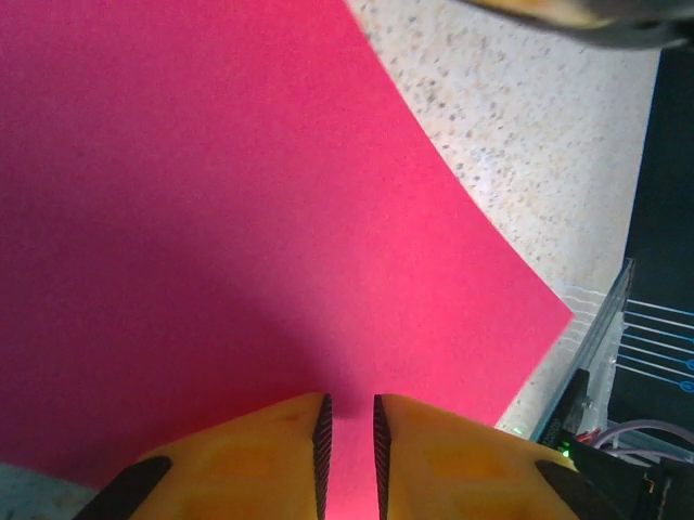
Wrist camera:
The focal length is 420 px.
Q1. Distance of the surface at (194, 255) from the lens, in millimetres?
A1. That's 73 mm.

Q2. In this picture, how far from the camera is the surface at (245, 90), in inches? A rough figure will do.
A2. It's 3 in away.

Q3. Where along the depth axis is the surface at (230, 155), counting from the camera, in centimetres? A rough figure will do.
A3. Close to 7 cm.

